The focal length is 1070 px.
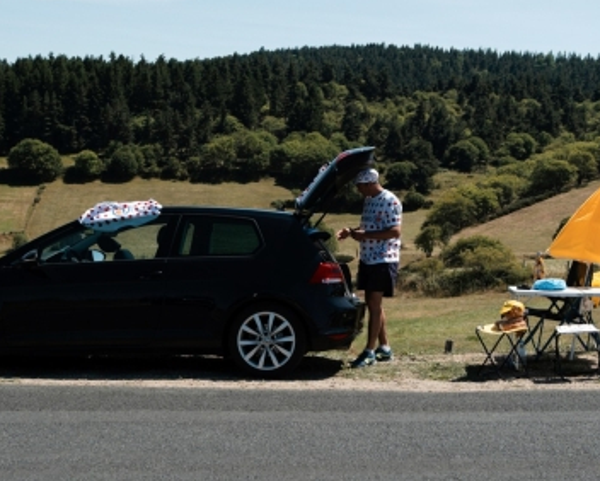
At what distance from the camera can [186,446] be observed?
23.4 ft

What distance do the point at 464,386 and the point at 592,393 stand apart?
3.84 feet

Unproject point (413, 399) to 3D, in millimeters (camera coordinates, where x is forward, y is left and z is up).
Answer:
(9101, -966, -1360)

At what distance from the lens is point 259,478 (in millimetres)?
6290

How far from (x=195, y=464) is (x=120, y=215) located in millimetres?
4483

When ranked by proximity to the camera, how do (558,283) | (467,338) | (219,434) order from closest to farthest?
(219,434) → (558,283) → (467,338)

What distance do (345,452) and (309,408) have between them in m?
1.63

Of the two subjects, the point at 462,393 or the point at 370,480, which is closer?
the point at 370,480

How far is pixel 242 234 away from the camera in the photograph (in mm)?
10600

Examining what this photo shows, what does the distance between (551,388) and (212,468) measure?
4.51 m

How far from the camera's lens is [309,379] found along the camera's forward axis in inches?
408

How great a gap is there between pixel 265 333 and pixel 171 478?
13.4 ft

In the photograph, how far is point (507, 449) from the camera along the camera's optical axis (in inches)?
279

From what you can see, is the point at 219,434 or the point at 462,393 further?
the point at 462,393

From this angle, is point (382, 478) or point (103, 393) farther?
point (103, 393)

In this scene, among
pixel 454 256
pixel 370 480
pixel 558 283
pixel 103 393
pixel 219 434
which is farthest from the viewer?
pixel 454 256

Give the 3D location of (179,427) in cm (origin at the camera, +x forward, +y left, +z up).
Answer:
(773, 88, -136)

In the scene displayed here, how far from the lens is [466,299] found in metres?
47.2

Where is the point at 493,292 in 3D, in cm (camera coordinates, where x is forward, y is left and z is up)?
(5059, -914, -246)

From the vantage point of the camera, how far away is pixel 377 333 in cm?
1127

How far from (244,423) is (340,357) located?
4.10m

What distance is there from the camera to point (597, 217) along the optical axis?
38.1 feet

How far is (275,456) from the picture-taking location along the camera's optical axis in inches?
270
